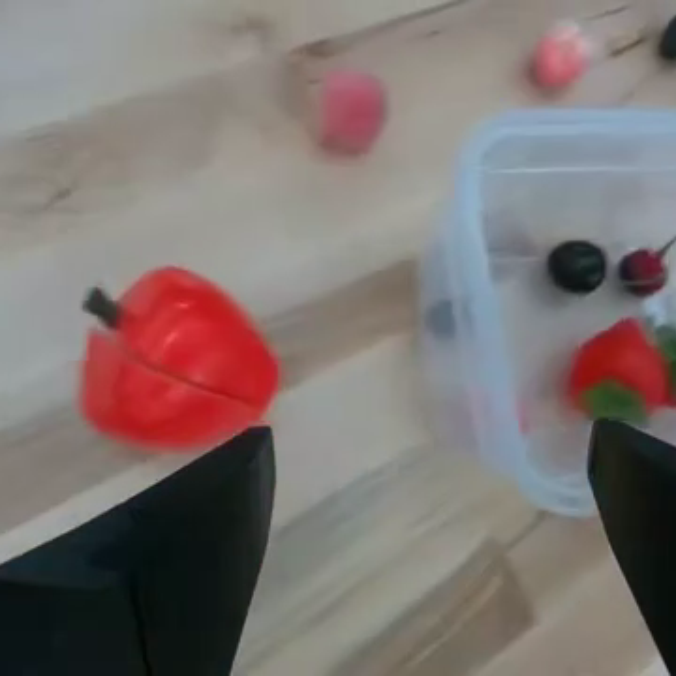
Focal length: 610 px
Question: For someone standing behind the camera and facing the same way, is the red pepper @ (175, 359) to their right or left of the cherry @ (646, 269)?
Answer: left

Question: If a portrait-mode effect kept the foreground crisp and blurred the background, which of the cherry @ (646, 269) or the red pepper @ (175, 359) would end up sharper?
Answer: the red pepper

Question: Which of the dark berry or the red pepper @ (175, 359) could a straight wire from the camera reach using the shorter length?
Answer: the red pepper

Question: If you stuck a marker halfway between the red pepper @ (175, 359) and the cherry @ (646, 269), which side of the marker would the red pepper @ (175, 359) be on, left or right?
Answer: left

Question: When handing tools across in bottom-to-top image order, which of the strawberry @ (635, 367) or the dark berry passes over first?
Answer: the strawberry

